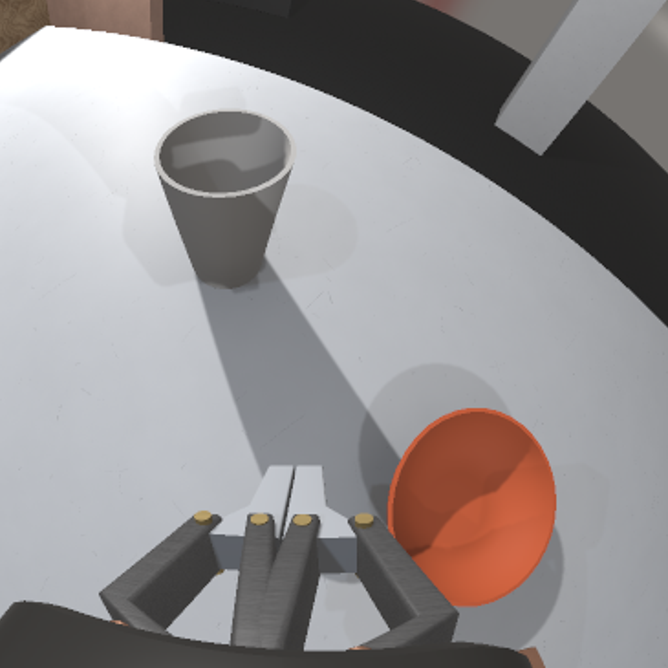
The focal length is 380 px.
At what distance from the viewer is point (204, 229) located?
19.8cm

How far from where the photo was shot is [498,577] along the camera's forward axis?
207mm

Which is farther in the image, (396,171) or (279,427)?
(396,171)

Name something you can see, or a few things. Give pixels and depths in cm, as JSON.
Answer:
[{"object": "cup", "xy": [226, 165], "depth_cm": 23.5}, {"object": "bowl", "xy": [474, 504], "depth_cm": 24.5}]

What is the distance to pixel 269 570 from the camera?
6.7 centimetres

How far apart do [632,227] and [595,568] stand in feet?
8.772

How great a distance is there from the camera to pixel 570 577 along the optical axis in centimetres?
23.7

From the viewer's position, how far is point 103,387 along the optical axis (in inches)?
8.91

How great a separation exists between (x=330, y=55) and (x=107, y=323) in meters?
2.354

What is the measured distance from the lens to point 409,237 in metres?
0.334

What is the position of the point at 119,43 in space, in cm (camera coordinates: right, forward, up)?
(-33.0, 39.7, 45.3)

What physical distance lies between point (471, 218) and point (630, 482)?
33.0 cm

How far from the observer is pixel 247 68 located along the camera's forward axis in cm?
40.3

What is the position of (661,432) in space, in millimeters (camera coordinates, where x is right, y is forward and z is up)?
(396, 324, -114)

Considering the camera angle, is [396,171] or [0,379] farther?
[396,171]

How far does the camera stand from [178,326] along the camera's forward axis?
255 millimetres

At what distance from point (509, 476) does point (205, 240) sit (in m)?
0.268

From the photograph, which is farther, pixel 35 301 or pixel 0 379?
pixel 35 301
